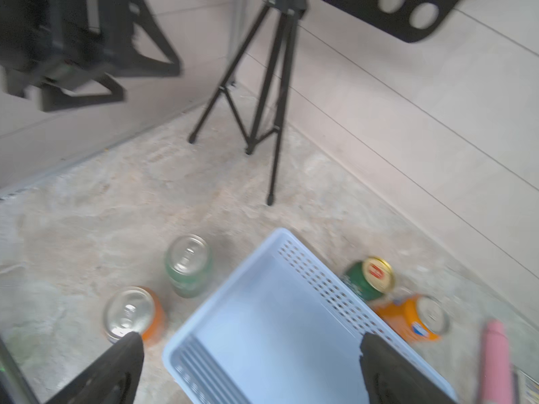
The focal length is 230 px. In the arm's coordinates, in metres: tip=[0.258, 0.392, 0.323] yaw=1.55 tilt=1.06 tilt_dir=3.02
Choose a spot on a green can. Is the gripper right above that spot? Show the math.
Green can: pixel (187, 258)
Spot straight below the gripper: (215, 365)
Error right in the image ≈ -0.053 m
Error up in the image ≈ 0.108 m
Image right, in the arm's axes = (cos(yaw), sin(yaw)) = (cos(1.55), sin(1.55)) = (0.021, 1.000)
Image up, in the arm's axes = (-sin(yaw), cos(yaw)) = (-1.000, 0.021)
Move = error right * image right + error up * image up = -0.053 * (0.021, 1.000) + 0.108 * (-1.000, 0.021) = (-0.109, -0.051) m
Target = tip + move = (0.258, 0.392) + (-0.109, -0.051) = (0.149, 0.341) m
Length of the move = sqrt((-0.109)^2 + (-0.051)^2) = 0.120 m
Lined up (within 0.02 m)? 0.120 >= 0.02, so no
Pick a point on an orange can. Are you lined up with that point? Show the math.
Orange can: pixel (414, 314)
Spot straight below the gripper: (215, 365)
Error right in the image ≈ 0.282 m
Error up in the image ≈ 0.059 m
Image right, in the arm's axes = (cos(yaw), sin(yaw)) = (cos(1.55), sin(1.55)) = (0.021, 1.000)
Image up, in the arm's axes = (-sin(yaw), cos(yaw)) = (-1.000, 0.021)
Move = error right * image right + error up * image up = 0.282 * (0.021, 1.000) + 0.059 * (-1.000, 0.021) = (-0.053, 0.283) m
Target = tip + move = (0.258, 0.392) + (-0.053, 0.283) = (0.205, 0.675) m
Length of the move = sqrt((-0.053)^2 + 0.283^2) = 0.288 m
Lined up (within 0.02 m)? 0.288 >= 0.02, so no
